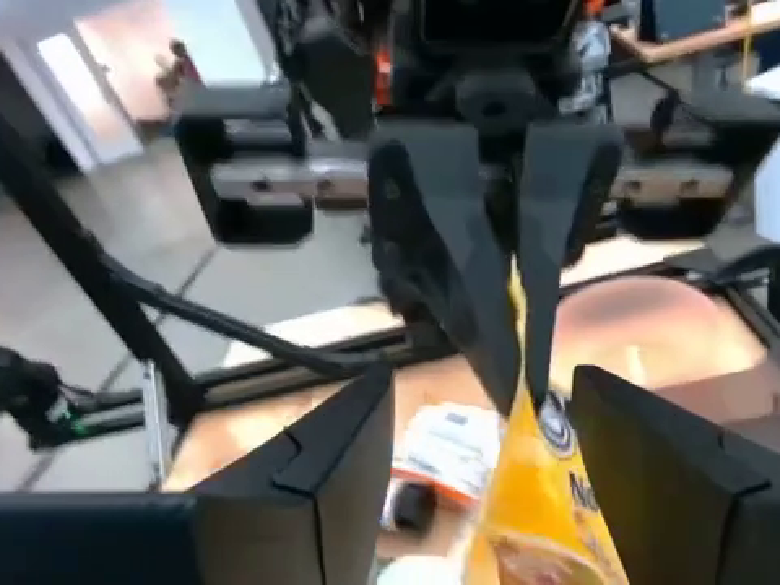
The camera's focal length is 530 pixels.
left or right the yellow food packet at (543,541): right
